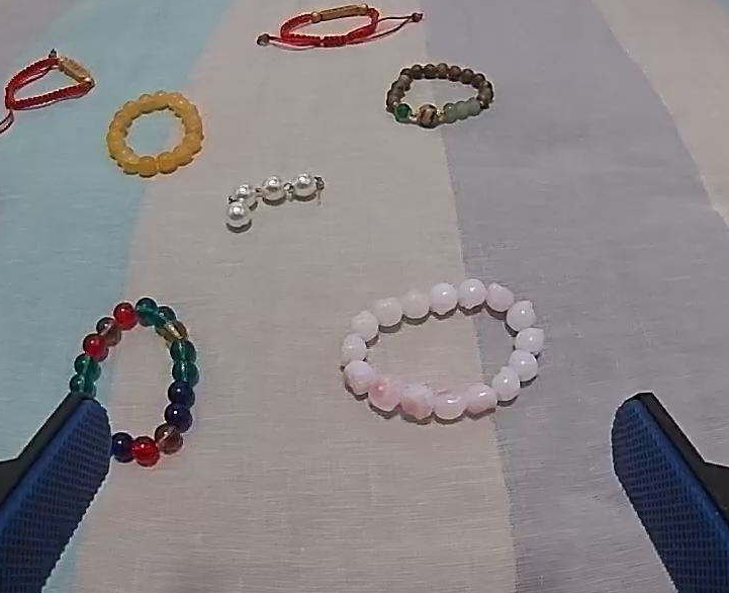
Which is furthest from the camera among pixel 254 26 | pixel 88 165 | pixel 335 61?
pixel 254 26

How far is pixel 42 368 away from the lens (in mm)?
233

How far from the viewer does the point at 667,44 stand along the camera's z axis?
0.409m

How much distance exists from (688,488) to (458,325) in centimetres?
16.6

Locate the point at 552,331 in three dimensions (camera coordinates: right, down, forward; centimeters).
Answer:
(7.7, 1.5, 24.7)

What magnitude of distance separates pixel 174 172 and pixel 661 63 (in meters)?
0.338

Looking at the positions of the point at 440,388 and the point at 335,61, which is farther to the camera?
the point at 335,61

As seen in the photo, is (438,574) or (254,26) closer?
(438,574)

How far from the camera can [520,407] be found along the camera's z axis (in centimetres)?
22.7

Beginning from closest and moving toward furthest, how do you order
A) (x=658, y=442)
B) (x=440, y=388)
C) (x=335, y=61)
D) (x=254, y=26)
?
(x=658, y=442) < (x=440, y=388) < (x=335, y=61) < (x=254, y=26)

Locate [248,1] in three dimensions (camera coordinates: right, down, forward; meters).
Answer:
(-0.091, -0.225, 0.435)

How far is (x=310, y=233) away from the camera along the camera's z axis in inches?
10.86

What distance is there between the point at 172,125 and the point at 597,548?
0.960 ft

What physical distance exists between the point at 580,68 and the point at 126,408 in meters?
0.338

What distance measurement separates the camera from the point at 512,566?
0.624 feet

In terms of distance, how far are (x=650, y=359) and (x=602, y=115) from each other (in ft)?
0.553

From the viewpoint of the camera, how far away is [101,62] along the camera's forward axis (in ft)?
1.236

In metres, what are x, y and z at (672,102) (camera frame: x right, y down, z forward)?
(0.200, -0.121, 0.353)

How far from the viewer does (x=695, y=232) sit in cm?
28.2

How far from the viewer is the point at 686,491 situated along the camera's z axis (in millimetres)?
84

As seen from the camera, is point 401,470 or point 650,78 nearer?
point 401,470

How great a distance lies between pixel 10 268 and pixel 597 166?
30.2 cm

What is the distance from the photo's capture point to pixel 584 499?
0.203 meters
